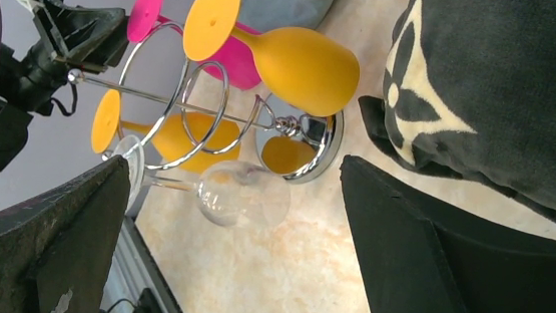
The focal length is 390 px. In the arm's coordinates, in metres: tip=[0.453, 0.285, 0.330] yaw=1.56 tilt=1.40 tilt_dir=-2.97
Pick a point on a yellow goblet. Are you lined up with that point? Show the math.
Yellow goblet: at (306, 69)
Where the gripper would land, going straight down: (494, 238)
Error right in the image: about -0.083 m
Error up in the image: about 0.147 m
Image right, in the arm's axes = (cos(yaw), sin(yaw)) = (cos(1.56), sin(1.56)) = (0.011, 1.000)
Image up, in the arm's axes = (-sin(yaw), cos(yaw)) = (-1.000, 0.011)
Move = error right * image right + error up * image up = -0.083 * (0.011, 1.000) + 0.147 * (-1.000, 0.011) = (-0.148, -0.081) m
New position = tip + move = (0.453, 0.285) + (-0.148, -0.081) = (0.305, 0.204) m
Length of the move = sqrt((-0.148)^2 + (-0.081)^2) = 0.169 m
Lined up (within 0.02 m)? 0.169 >= 0.02, so no
